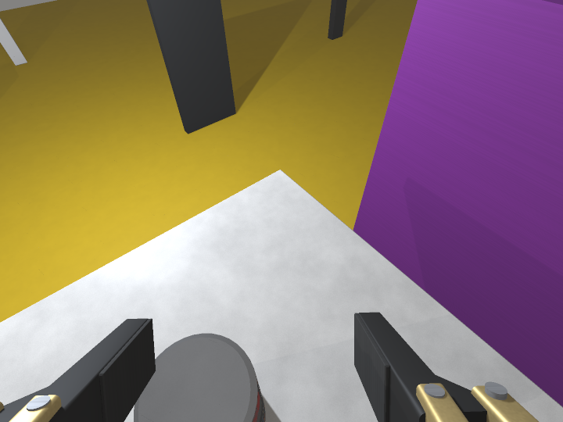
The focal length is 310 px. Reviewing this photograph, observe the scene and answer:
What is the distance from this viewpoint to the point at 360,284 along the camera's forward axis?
35.0 cm

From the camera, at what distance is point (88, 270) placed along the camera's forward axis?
120.4cm

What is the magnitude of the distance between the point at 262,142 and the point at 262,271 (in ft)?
4.68

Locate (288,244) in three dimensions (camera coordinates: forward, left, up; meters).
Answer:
(0.386, -0.008, -0.042)

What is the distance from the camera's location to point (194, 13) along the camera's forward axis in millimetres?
1403

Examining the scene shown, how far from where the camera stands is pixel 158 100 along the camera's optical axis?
79.03 inches

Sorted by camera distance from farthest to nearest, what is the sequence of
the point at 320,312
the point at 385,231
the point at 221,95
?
the point at 221,95, the point at 385,231, the point at 320,312

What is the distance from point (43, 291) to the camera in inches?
45.20

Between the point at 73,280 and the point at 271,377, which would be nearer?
the point at 271,377

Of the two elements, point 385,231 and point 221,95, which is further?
point 221,95

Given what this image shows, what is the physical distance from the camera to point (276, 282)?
35.3 centimetres

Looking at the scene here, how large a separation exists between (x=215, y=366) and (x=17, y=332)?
0.862 ft

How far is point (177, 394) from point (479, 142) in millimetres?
529

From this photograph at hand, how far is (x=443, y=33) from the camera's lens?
0.45m

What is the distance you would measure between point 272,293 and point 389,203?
0.47 metres

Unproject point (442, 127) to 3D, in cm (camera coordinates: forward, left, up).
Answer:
(52.5, -27.4, 14.1)

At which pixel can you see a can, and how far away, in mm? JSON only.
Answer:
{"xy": [202, 384], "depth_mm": 189}

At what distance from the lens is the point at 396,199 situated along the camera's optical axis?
27.42 inches
